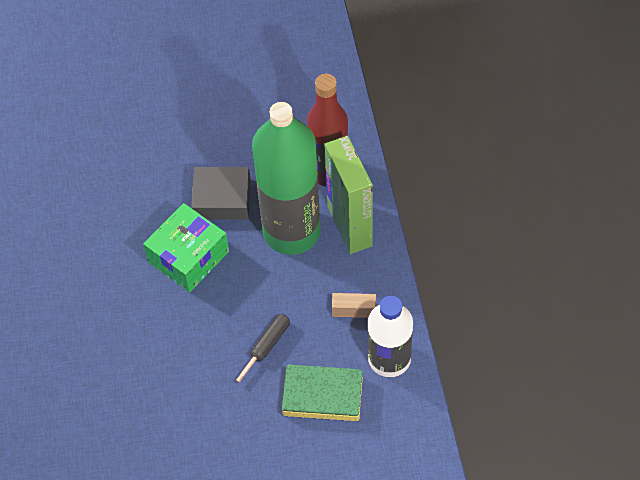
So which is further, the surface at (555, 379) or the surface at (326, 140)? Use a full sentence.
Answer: Seen from the camera, of the surface at (555, 379) and the surface at (326, 140) the further one is the surface at (555, 379).
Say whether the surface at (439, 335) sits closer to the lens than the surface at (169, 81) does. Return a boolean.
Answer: False
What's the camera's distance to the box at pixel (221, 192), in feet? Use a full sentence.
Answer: The estimated depth of the box at pixel (221, 192) from the camera is 7.4 feet.
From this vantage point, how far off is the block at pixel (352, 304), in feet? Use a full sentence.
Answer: The block at pixel (352, 304) lies at roughly 7.1 feet from the camera.
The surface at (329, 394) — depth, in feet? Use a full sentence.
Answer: The surface at (329, 394) appears at a camera distance of 6.9 feet.
